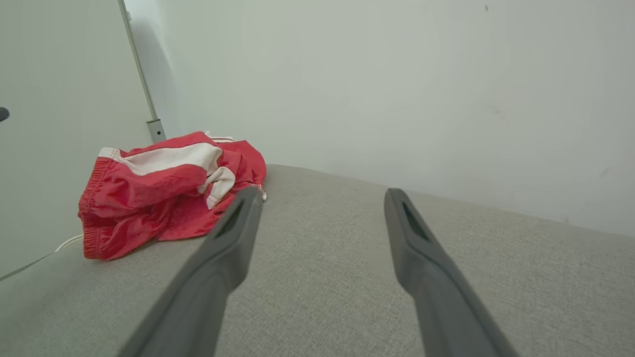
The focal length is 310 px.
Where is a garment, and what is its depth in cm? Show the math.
Position in the image: (163, 190)
Opposite edges: (163, 141), (180, 239)
Apparent span = sqrt((180 - 163)^2 + (239 - 141)^2) = 99 px
Real span: about 12.3 cm
Depth = focal length * real span / apparent span = 310 * 12.3 / 99 = 38.5 cm
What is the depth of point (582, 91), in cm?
43.2
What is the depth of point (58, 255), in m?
0.39
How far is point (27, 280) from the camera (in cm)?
34.6
